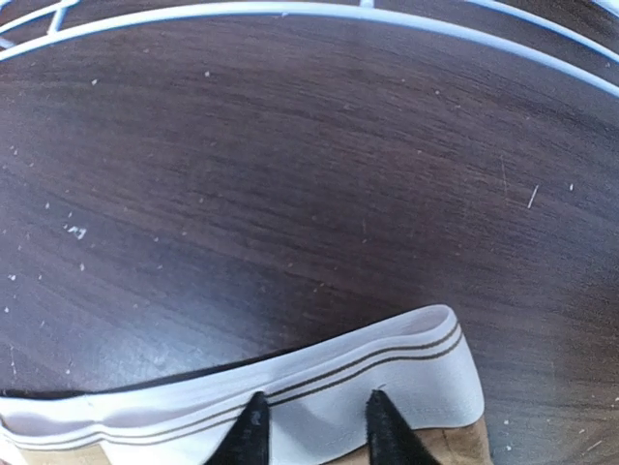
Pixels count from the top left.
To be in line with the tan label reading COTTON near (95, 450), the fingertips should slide 9 cm left.
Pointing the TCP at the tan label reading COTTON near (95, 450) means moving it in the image down.
